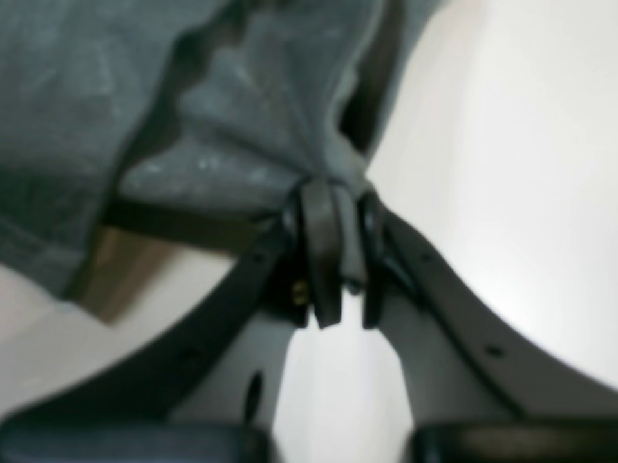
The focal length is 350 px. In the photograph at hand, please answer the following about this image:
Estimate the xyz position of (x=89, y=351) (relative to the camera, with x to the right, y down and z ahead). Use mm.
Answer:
(-81, 45, 139)

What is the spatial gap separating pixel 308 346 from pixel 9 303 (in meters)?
0.110

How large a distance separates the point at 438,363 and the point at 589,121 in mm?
149

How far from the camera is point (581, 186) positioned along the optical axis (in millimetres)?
145

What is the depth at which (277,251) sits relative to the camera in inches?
3.46

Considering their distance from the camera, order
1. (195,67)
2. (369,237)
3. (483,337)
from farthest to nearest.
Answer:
(195,67), (369,237), (483,337)

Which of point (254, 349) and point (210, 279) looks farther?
point (210, 279)

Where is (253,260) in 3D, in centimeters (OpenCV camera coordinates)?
(-1.3, 0.7, 8.6)

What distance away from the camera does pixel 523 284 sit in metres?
0.145

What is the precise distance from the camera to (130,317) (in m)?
0.139

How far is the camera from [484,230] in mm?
144

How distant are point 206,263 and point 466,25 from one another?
0.470ft

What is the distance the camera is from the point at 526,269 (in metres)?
0.145

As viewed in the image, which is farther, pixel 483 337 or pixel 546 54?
pixel 546 54

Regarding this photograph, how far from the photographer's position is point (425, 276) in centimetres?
7.5

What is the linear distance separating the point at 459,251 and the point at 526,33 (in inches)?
3.90

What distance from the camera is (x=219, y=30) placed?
0.419 ft

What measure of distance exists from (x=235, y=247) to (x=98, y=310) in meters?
0.057

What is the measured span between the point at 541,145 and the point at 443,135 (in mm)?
45

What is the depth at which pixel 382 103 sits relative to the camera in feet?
0.443

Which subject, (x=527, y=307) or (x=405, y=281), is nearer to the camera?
(x=405, y=281)

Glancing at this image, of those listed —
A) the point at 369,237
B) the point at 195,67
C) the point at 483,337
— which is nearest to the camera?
the point at 483,337

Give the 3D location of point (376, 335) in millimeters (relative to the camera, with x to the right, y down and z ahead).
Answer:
(28, 43, 144)
